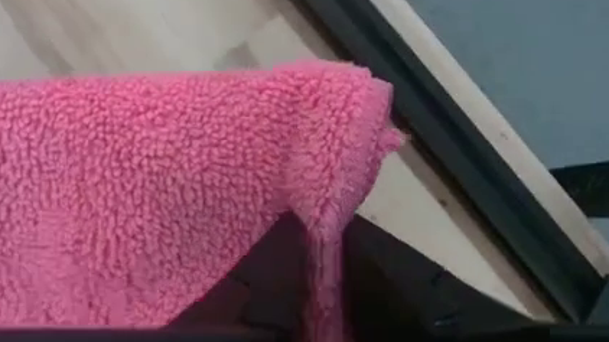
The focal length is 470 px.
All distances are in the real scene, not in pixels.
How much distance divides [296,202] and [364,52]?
5.09 inches

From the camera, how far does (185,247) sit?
0.370 feet

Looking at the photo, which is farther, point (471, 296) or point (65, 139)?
point (65, 139)

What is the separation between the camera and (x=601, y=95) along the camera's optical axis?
1222 mm

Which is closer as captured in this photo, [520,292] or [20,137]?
[20,137]

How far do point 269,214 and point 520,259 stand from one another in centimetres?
15.8

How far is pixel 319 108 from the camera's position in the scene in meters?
0.101

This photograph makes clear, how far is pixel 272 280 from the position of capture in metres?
0.071

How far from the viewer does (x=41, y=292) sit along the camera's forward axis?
11.8 cm

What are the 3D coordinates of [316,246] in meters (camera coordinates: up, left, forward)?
(-0.014, -0.002, 0.091)

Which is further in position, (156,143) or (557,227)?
(557,227)

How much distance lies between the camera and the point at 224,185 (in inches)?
4.23

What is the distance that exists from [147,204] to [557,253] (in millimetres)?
184

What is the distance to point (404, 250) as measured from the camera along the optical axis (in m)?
0.085

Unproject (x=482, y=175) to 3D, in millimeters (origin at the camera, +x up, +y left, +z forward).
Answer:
(-2, -79, 213)

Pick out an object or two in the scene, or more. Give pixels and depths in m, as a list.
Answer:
- pink towel [71,188]: 0.115 m

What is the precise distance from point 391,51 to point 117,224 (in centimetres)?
14.6

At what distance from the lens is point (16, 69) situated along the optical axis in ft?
0.606
